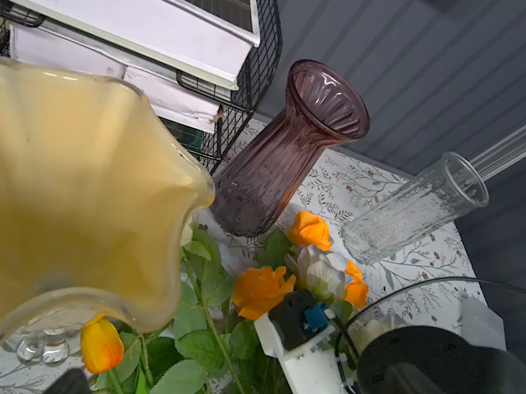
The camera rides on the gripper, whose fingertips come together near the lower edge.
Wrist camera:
depth of the creamy-yellow vase @ x=12, y=209 = 20.6 centimeters.
the creamy-yellow vase @ x=12, y=209 sideways correction = Left by 14.1 centimeters.
